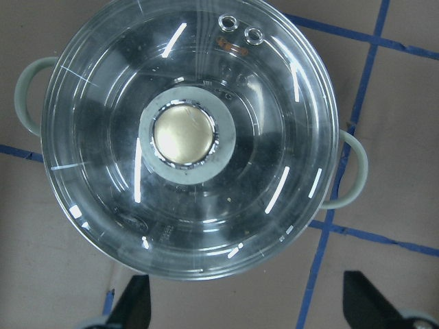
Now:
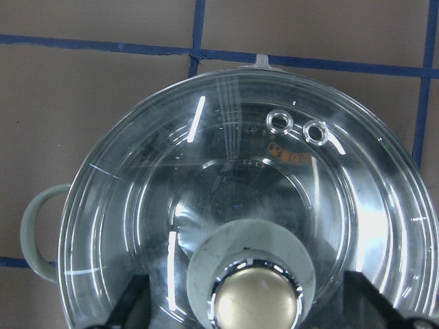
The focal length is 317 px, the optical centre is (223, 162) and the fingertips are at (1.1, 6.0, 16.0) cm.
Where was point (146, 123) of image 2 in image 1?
[131, 14]
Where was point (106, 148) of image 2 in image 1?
[99, 23]
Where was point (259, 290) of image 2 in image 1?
[187, 120]
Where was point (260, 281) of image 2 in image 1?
[189, 114]
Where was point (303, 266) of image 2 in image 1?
[227, 128]
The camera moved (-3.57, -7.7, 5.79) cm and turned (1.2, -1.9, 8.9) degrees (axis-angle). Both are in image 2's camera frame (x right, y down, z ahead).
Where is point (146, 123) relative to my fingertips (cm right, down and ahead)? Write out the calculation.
Match in image 1: (131, 14)
Lens distortion: small
Without the rotation = (131, 14) rotated by (-1.2, 1.9, -8.9) degrees = (122, 38)
Parallax in y = 38 - 123 = -85 px
Pixels from centre = 38 - 162 = -124 px
Depth = (focal length * move down - pixels from centre * move ahead) / parallax = (317 * (-7.7) - (-124) * 5.79) / (-85) = (-2440.9 - (-717.96)) / (-85) = -1722.94 / (-85) = 20.3 cm
Right of the camera = (x - centre x) * depth / focal length = (146 - 223) * 20.3 / 317 = -4.9 cm
Down from the camera = (y - centre y) * depth / focal length = (123 - 162) * 20.3 / 317 = -2.5 cm
From the fingertips = (right, down, depth) - fingertips = (-4.9, -2.5, 20.3) - (1.1, 6.0, 16.0) = (-6.0, -8.5, 4.3) cm
Is that point where the fingertips would close? no
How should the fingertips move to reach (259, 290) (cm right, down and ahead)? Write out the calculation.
Match in image 1: (187, 120)
Lens distortion: small
Without the rotation = (187, 120) rotated by (-1.2, 1.9, -8.9) degrees = (192, 132)
Parallax in y = 132 - 290 = -158 px
Pixels from centre = 132 - 162 = -30 px
Depth = (focal length * move down - pixels from centre * move ahead) / parallax = (317 * (-7.7) - (-30) * 5.79) / (-158) = (-2440.9 - (-173.7)) / (-158) = -2267.2 / (-158) = 14.3 cm
Right of the camera = (x - centre x) * depth / focal length = (259 - 223) * 14.3 / 317 = 1.6 cm
Down from the camera = (y - centre y) * depth / focal length = (290 - 162) * 14.3 / 317 = 5.8 cm
From the fingertips = (right, down, depth) - fingertips = (1.6, 5.8, 14.3) - (1.1, 6.0, 16.0) = (0.5, -0.2, -1.7) cm
Is that point where the fingertips would close? yes
